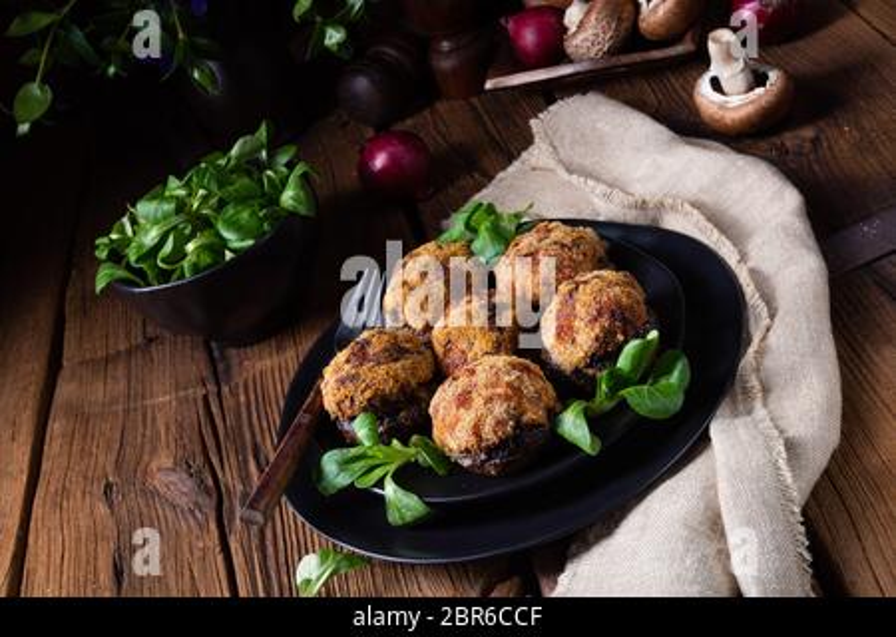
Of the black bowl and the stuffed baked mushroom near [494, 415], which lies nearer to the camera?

The stuffed baked mushroom

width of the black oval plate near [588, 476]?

245 millimeters

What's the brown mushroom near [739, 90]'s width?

61 millimeters

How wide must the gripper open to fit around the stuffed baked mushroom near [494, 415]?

63 millimeters

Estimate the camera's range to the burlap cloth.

941 millimeters

